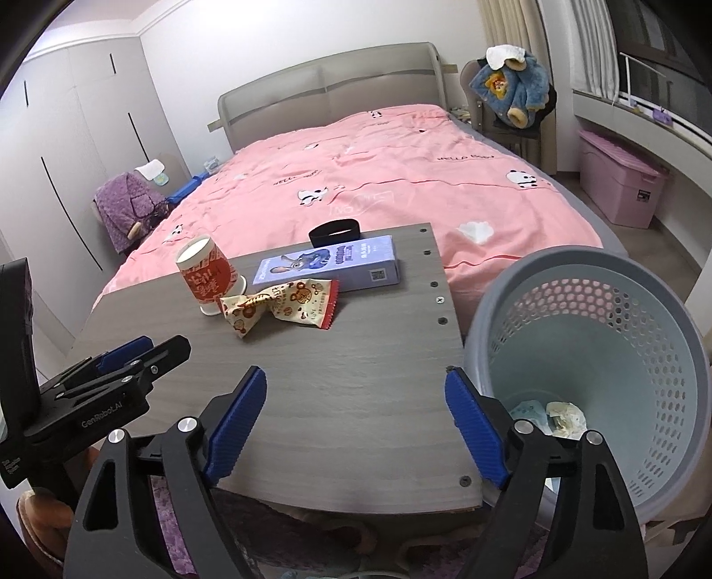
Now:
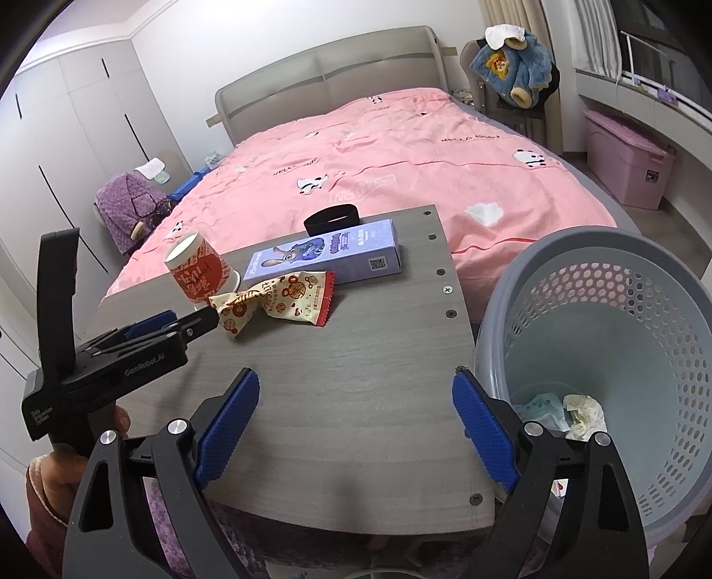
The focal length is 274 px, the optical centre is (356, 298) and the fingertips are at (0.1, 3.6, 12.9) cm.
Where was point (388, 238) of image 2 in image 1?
[388, 253]
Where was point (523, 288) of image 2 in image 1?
[507, 300]
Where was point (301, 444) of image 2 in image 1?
[306, 433]
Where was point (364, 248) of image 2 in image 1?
[366, 260]
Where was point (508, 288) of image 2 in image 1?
[493, 300]
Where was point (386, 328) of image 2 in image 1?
[385, 332]
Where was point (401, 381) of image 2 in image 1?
[397, 378]
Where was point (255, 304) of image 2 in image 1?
[263, 307]
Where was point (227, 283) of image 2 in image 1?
[235, 286]
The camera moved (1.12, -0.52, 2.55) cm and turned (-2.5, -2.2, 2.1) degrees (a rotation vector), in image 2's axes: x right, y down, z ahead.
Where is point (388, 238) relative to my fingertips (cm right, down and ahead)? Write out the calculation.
Same point in image 1: (388, 253)
Lens distortion: small
With the camera's turn undone = (388, 253) rotated by (2.5, 2.2, -2.1) degrees = (397, 239)
Disparity in x = 397 − 388 = 9 px, too small to triangulate
Depth by eye ≈ 22.9 cm
Right of the camera ≈ 2.8 cm
Down from the camera ≈ -5.1 cm
From the fingertips = (right, down, depth) − fingertips = (2.8, -5.1, 22.9) − (0.1, 3.6, 12.9) = (2.7, -8.7, 10.0) cm
Between the fingers? no
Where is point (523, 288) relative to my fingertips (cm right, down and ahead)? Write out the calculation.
Same point in image 1: (507, 300)
Lens distortion: too large to triangulate
Depth by eye ≈ 18.4 cm
Right of the camera ≈ 12.9 cm
Down from the camera ≈ -0.7 cm
From the fingertips = (right, down, depth) − fingertips = (12.9, -0.7, 18.4) − (0.1, 3.6, 12.9) = (12.8, -4.3, 5.5) cm
Between the fingers? no
